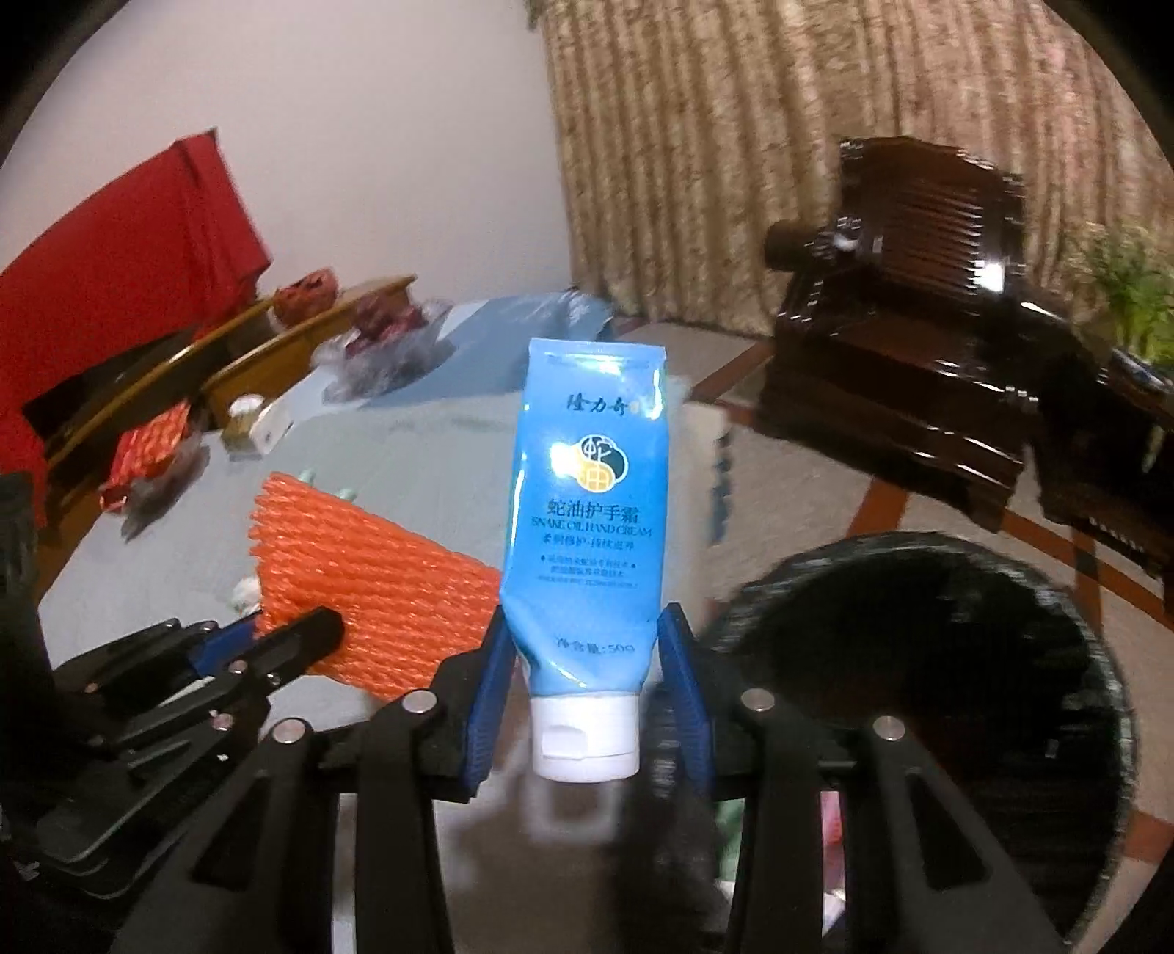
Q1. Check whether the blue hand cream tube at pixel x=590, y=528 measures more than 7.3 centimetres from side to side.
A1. No.

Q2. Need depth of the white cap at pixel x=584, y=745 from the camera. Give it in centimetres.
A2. Roughly 9.9 centimetres from the viewpoint.

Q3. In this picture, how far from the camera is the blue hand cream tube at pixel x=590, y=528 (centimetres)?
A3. 11.8 centimetres, roughly.

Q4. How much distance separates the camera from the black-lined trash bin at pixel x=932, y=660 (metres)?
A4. Its depth is about 0.248 metres.

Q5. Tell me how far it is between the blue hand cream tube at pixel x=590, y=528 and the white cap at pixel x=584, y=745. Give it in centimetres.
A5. Estimated: 5.6 centimetres.

